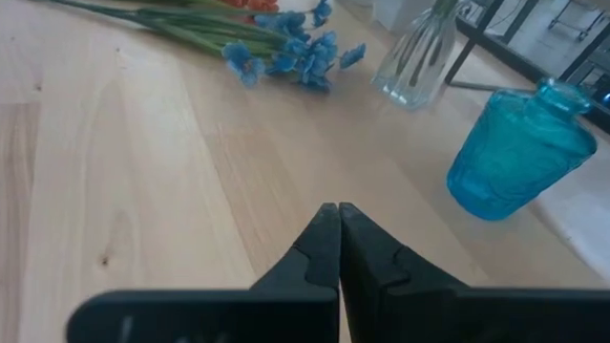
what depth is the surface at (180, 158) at 21.4 cm
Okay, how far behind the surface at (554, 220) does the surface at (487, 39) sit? 31.5 cm
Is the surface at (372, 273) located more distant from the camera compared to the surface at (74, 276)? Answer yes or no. no
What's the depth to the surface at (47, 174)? 18.1 cm
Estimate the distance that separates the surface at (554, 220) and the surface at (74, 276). 32.9 cm
